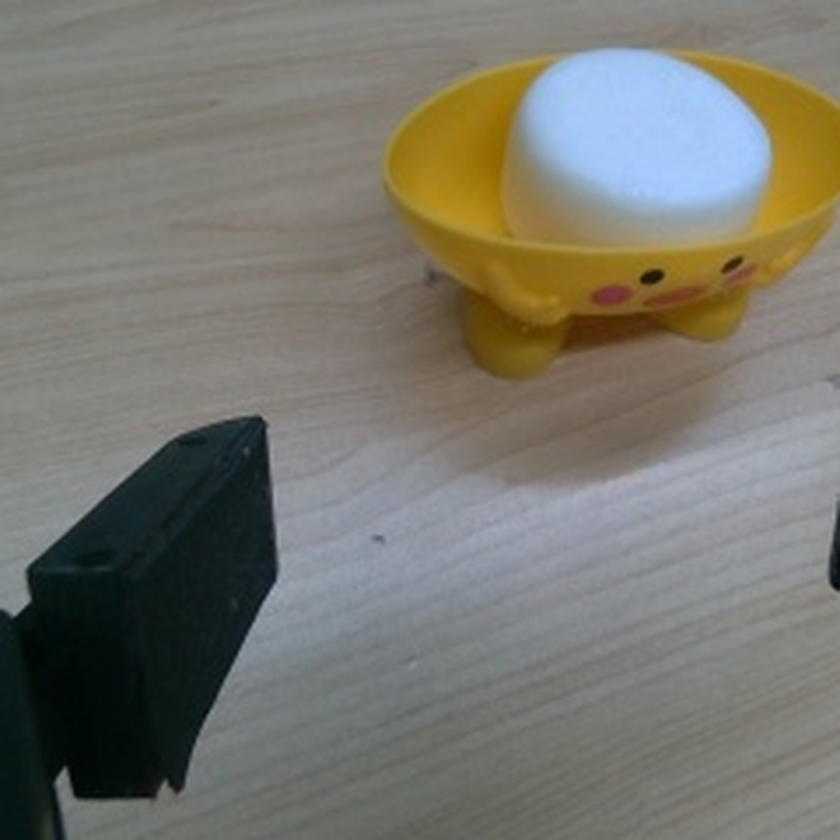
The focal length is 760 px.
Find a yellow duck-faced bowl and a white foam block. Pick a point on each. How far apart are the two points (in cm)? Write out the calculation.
Yellow duck-faced bowl: pixel (551, 274), depth ≈ 17.2 cm
White foam block: pixel (635, 145), depth ≈ 17.8 cm
Difference across the image ≈ 3.8 cm
Depth difference = 17.8 - 17.2 = 0.6 cm
Distance = √(difference across the image² + depth difference²) = √(3.8² + 0.6²) = 3.8 cm
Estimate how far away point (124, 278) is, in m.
0.222
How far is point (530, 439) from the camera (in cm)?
20.5
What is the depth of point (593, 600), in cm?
18.3
